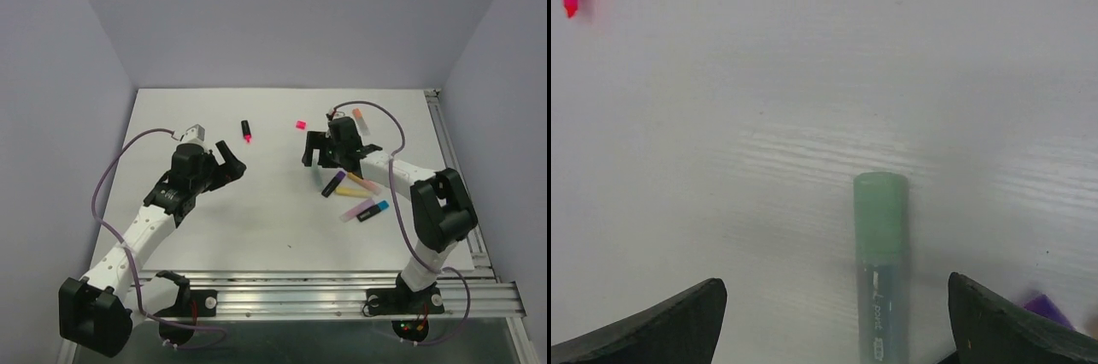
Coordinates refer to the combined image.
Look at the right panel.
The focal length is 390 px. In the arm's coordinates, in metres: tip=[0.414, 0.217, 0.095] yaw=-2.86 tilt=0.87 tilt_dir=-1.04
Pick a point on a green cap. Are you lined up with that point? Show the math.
Green cap: at (879, 218)
Spot straight below the gripper: (869, 267)
Gap right in the picture ≈ 0.006 m
Gap up in the picture ≈ 0.024 m
Picture right, in the arm's axes = (cos(yaw), sin(yaw)) = (cos(-2.86), sin(-2.86)) = (-0.961, -0.278)
Picture up, in the arm's axes = (-sin(yaw), cos(yaw)) = (0.278, -0.961)
Move = gap right × picture right + gap up × picture up = 0.006 × (-0.961, -0.278) + 0.024 × (0.278, -0.961) = (0.001, -0.025) m
Target = tip + move = (0.414, 0.217) + (0.001, -0.025) = (0.415, 0.192) m
Length of the move = √(0.001² + (-0.025)²) = 0.025 m
Lined up (within 0.02 m)? 0.025 ≥ 0.02, so no
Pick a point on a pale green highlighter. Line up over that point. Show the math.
Pale green highlighter: at (881, 320)
Spot straight below the gripper: (869, 267)
Gap right in the picture ≈ 0.005 m
Gap up in the picture ≈ -0.029 m
Picture right, in the arm's axes = (cos(yaw), sin(yaw)) = (cos(-2.86), sin(-2.86)) = (-0.961, -0.278)
Picture up, in the arm's axes = (-sin(yaw), cos(yaw)) = (0.278, -0.961)
Move = gap right × picture right + gap up × picture up = 0.005 × (-0.961, -0.278) + (-0.029) × (0.278, -0.961) = (-0.013, 0.026) m
Target = tip + move = (0.414, 0.217) + (-0.013, 0.026) = (0.401, 0.243) m
Length of the move = √((-0.013)² + 0.026²) = 0.029 m
Lined up already (within 0.02 m)? 0.029 ≥ 0.02, so no
